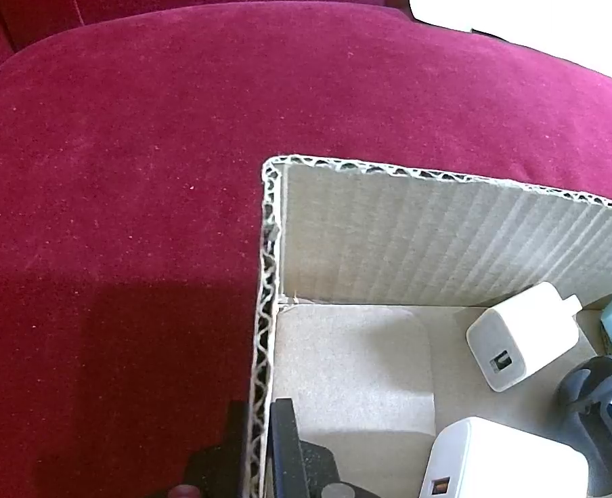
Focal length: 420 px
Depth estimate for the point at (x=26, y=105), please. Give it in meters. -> Close to 0.303 m.
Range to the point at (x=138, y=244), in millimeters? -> Estimated at 214 mm.
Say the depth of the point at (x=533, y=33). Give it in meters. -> Looks like 0.378 m.
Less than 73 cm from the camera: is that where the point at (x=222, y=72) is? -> yes
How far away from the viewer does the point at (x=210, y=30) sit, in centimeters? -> The depth is 35.4 cm.
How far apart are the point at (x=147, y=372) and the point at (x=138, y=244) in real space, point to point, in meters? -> roughly 0.073 m
